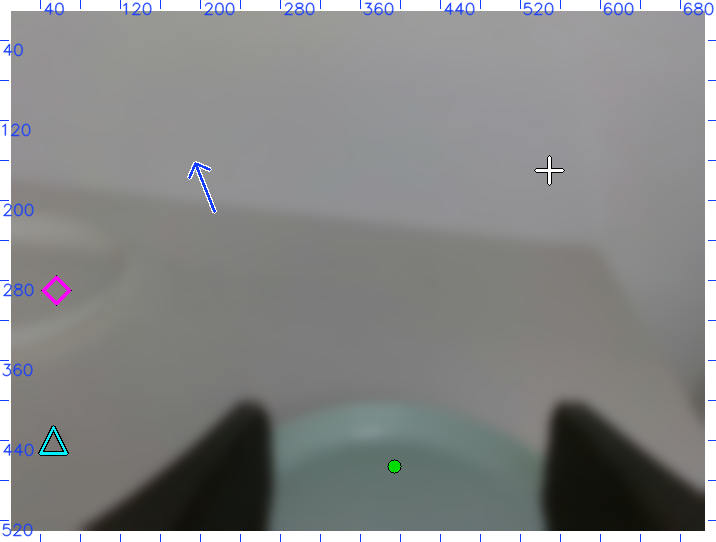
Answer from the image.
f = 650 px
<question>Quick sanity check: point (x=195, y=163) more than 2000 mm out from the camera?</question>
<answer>Nope</answer>
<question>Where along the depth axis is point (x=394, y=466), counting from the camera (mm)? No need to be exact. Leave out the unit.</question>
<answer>344</answer>
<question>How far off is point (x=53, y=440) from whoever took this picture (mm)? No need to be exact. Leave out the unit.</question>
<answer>352</answer>
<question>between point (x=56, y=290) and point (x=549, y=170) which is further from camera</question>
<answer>point (x=549, y=170)</answer>
